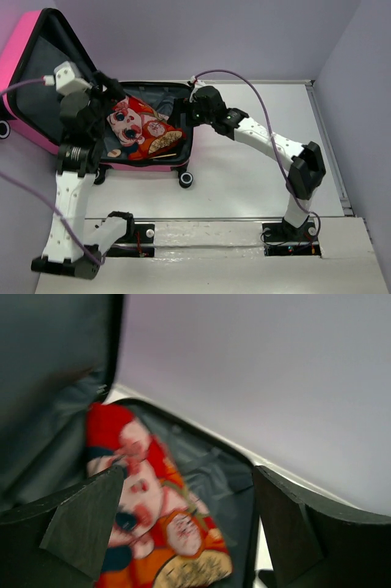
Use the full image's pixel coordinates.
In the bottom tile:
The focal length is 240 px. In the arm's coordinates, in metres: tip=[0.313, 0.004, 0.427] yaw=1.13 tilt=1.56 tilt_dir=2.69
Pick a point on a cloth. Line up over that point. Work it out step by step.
Cloth: at (143, 508)
Going straight down, the gripper lands at: (110, 570)
Error right in the image: about 0.035 m
Error up in the image: about 0.102 m
Image right, in the arm's axes = (cos(yaw), sin(yaw)) = (cos(1.13), sin(1.13)) = (0.427, 0.904)
Image up, in the arm's axes = (-sin(yaw), cos(yaw)) = (-0.904, 0.427)
Move = error right * image right + error up * image up = 0.035 * (0.427, 0.904) + 0.102 * (-0.904, 0.427) = (-0.077, 0.075) m
New position = tip + move = (0.313, 0.004) + (-0.077, 0.075) = (0.236, 0.079) m
Length of the move = sqrt((-0.077)^2 + 0.075^2) = 0.107 m
Already lined up (within 0.02 m)? 0.107 >= 0.02, so no
